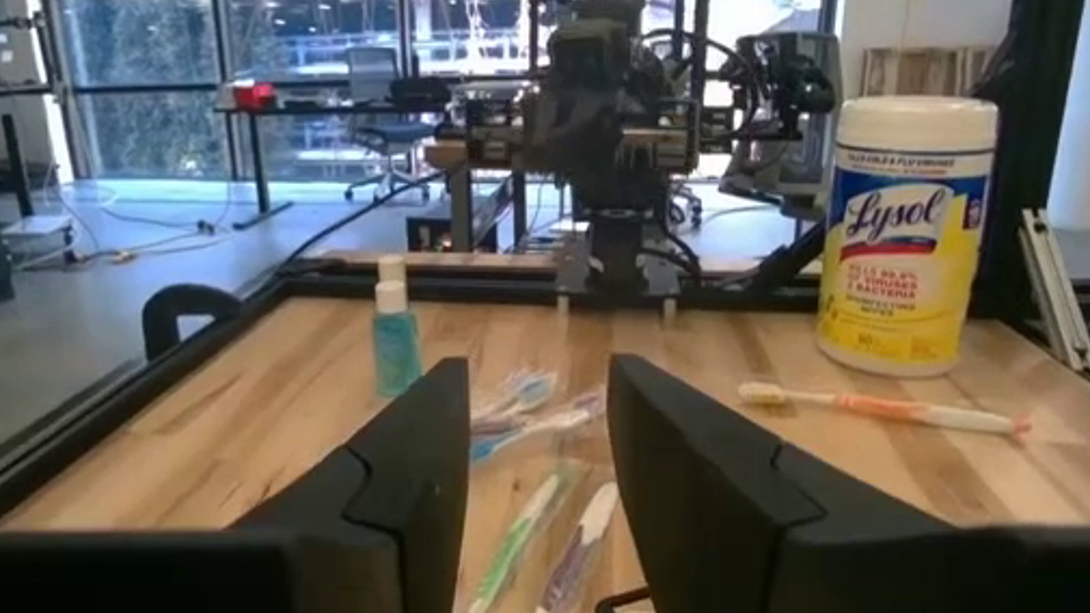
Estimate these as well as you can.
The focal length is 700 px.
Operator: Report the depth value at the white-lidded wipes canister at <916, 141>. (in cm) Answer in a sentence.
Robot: The white-lidded wipes canister at <916, 141> is at a depth of 50.4 cm.
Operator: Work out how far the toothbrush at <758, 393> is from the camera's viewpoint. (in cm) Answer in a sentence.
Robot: From where the picture was taken, the toothbrush at <758, 393> is about 51.9 cm away.
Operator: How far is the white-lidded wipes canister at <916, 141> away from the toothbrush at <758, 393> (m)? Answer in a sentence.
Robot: The distance of the white-lidded wipes canister at <916, 141> from the toothbrush at <758, 393> is about 0.217 m.
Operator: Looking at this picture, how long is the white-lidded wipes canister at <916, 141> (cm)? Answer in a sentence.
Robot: The object referred to as the white-lidded wipes canister at <916, 141> is roughly 21.2 cm long.
